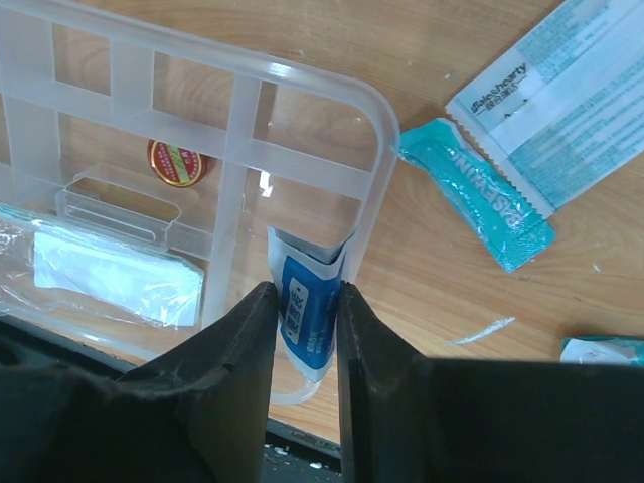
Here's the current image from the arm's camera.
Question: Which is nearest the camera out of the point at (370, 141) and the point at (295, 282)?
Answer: The point at (295, 282)

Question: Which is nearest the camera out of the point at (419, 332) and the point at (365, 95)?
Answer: The point at (365, 95)

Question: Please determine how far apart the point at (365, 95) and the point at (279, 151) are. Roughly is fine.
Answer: Roughly 0.04 meters

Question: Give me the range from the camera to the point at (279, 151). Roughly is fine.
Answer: Roughly 0.18 meters

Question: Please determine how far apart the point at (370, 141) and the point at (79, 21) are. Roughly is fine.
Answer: Roughly 0.12 meters

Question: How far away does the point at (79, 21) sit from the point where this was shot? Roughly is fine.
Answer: Roughly 0.16 meters

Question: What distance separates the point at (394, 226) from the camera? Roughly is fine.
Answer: Roughly 0.19 meters

